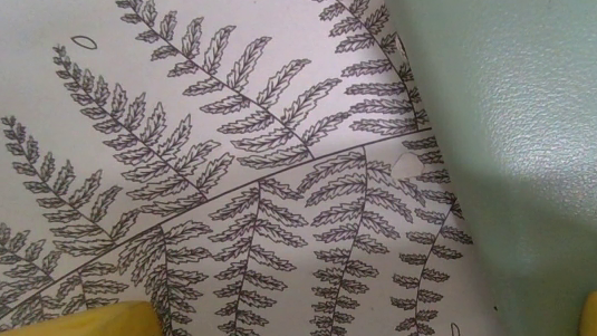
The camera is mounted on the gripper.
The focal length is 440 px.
Pointing the TCP at the matte green stitched card holder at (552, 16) means moving it in the image up.
Relative to the jaws, the side-to-side position of the matte green stitched card holder is four centimetres to the right.
